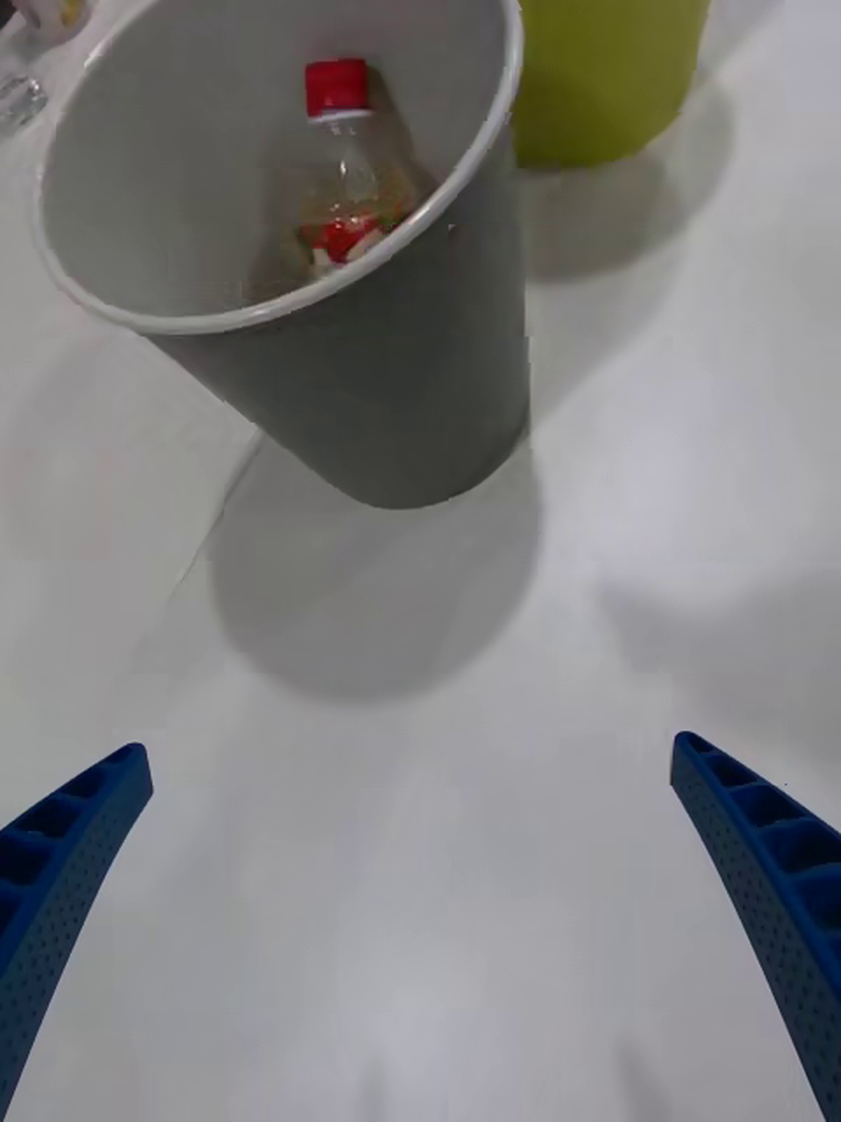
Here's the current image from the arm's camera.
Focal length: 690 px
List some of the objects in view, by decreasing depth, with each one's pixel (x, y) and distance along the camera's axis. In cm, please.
yellow-green container: [603, 79], 42.0 cm
bottle with red cap: [360, 188], 34.3 cm
gray plastic bucket: [400, 377], 29.6 cm

